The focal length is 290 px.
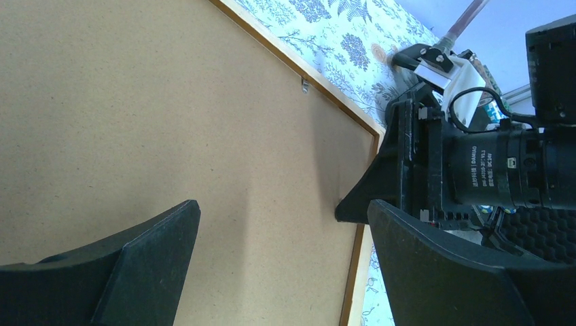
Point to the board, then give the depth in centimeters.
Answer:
[136,102], 21.9 centimeters

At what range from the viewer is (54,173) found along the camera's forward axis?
0.582 feet

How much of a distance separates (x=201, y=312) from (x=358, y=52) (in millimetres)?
387

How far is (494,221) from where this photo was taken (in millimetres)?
390

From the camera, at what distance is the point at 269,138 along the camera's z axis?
0.28 m

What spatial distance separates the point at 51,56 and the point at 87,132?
0.190ft

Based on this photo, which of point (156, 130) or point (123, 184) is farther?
point (156, 130)

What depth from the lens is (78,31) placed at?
0.692 ft

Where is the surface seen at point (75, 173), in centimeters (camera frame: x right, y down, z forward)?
(-13.6, 0.5, 18.4)

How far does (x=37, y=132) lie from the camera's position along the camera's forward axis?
17.9 centimetres

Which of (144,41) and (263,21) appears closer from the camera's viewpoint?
(144,41)

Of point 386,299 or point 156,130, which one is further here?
point 386,299

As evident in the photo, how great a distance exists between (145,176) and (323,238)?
167mm

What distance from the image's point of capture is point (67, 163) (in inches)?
7.20

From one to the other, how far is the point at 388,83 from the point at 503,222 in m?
0.26

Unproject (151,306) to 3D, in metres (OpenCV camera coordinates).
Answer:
(-0.046, 0.047, 0.096)

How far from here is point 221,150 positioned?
0.25 meters

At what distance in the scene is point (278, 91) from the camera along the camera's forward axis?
0.31 meters
